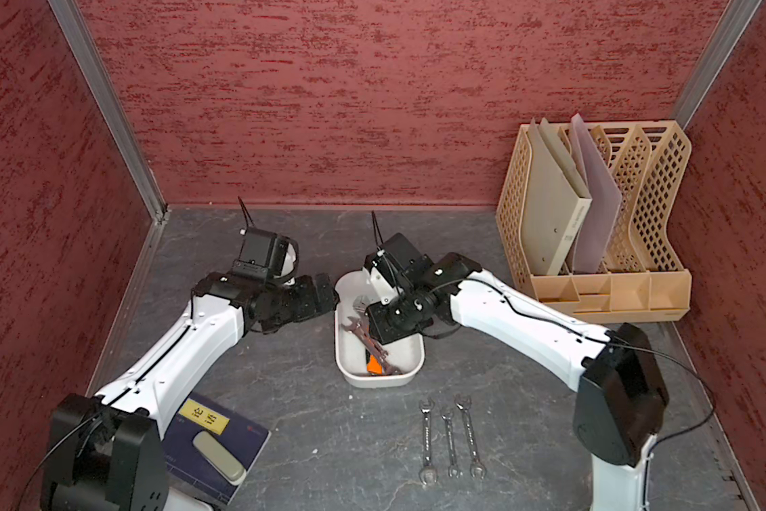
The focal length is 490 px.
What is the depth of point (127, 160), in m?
1.11
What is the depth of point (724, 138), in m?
0.94
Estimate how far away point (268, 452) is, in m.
0.86
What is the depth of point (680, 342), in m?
1.06
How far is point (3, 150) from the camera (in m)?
0.75
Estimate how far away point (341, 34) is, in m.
0.92
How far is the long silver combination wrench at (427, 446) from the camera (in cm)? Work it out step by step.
Real size ≈ 14.1 cm
Edge pixels: (427, 404), (427, 487)
Size in the image = 487 − 404 = 83 px
Distance from the camera = focal length × real size / size in the image = 490 × 14.1 / 83 = 83.2 cm
